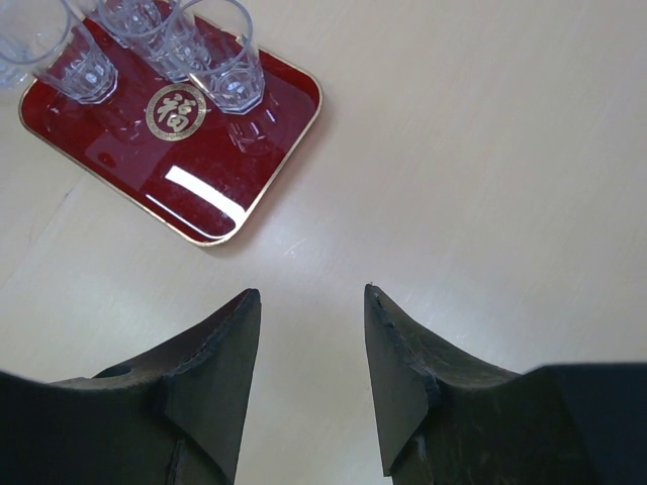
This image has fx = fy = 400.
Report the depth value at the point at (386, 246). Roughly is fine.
31cm
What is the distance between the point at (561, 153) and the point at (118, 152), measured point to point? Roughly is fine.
37cm
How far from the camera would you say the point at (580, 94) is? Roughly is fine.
32cm
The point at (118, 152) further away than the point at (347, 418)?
Yes
